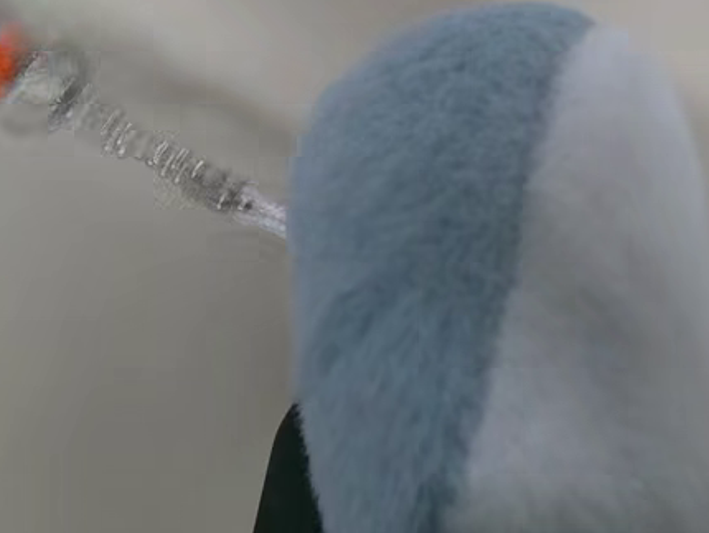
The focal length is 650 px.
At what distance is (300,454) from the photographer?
0.219ft

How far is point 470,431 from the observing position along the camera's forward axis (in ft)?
0.176

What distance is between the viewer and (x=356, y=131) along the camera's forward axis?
0.068m

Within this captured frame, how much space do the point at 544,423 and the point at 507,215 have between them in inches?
0.72

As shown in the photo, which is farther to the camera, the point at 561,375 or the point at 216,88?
the point at 216,88

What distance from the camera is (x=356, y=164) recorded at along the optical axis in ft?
0.217

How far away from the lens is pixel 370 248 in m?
0.062

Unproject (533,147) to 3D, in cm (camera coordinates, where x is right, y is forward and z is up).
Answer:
(1.6, 5.9, 1.1)

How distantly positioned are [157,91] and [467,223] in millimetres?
104

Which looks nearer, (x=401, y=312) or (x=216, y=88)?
(x=401, y=312)

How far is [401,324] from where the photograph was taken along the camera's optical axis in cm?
5.8

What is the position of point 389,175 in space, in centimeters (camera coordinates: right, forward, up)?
(0.3, 6.3, 0.9)

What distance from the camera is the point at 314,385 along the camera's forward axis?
0.207 feet

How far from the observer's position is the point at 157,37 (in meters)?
0.144

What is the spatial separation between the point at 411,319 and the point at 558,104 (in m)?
0.025

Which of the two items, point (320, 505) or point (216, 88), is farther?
point (216, 88)

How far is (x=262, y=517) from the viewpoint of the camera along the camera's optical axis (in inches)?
2.63

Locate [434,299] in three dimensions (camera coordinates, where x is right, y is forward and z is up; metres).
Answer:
(0.007, 0.058, -0.003)
